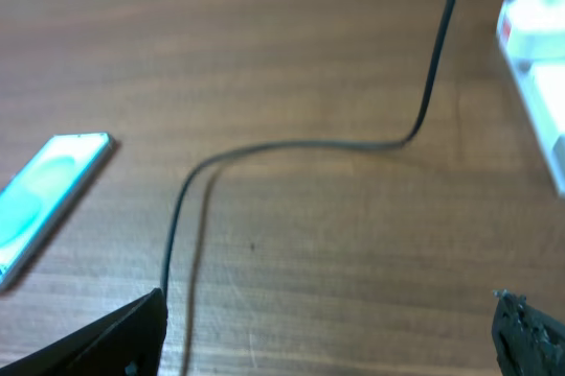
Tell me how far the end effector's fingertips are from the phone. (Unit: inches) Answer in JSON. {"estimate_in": 11.2}
